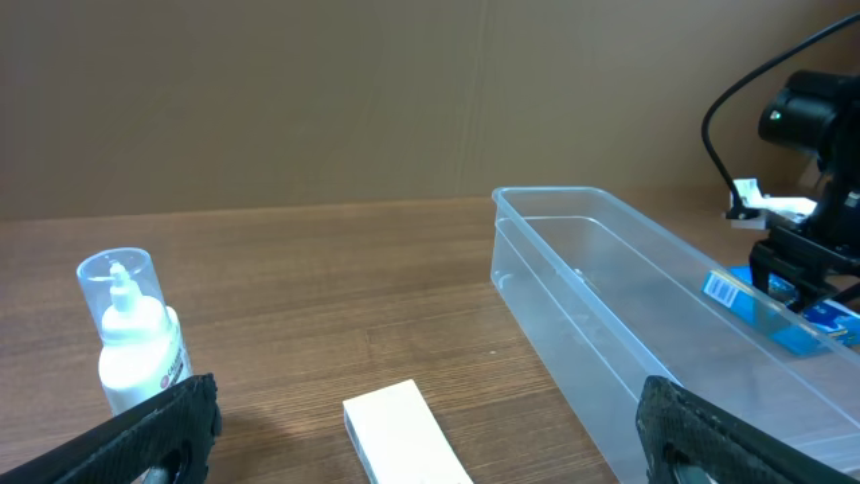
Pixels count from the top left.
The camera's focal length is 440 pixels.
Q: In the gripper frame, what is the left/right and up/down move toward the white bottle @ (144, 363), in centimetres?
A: Left 13.8 centimetres, down 7.1 centimetres.
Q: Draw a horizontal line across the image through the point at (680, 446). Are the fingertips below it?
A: No.
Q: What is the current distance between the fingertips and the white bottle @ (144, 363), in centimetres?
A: 17.9 centimetres.
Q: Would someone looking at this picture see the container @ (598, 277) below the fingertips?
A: No.
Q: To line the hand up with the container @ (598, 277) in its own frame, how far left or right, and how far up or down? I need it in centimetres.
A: Right 18.3 centimetres, down 17.1 centimetres.
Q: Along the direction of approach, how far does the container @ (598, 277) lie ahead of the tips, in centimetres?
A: 34.0 centimetres.
